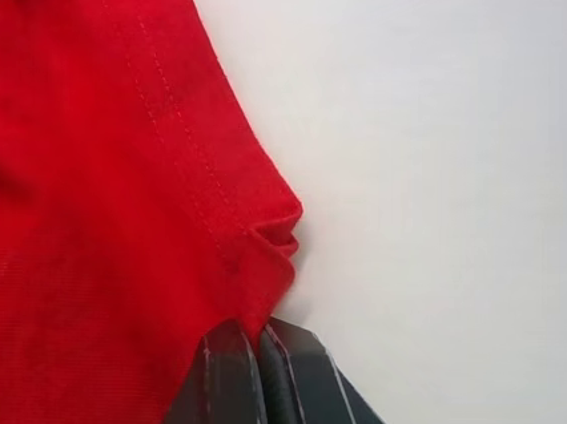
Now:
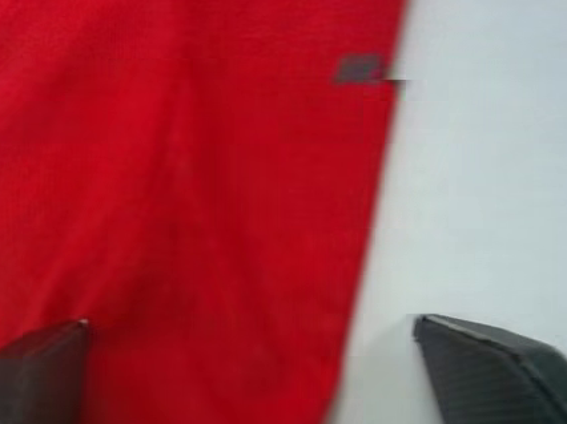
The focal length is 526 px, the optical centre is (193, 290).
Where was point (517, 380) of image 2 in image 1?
on the gripper
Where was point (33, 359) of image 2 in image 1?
on the gripper
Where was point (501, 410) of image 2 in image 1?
on the gripper
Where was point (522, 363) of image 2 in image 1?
on the gripper
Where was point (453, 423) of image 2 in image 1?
on the gripper
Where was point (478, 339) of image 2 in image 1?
on the gripper
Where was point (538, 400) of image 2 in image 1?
on the gripper
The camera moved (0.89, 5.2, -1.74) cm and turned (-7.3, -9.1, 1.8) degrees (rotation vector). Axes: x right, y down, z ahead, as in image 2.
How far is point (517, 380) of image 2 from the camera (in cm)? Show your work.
Match in image 1: it moves with the camera, so can't triangulate
Depth ~ 6.8 cm
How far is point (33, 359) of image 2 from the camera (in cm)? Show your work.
Match in image 1: it moves with the camera, so can't triangulate
Depth ~ 7.7 cm
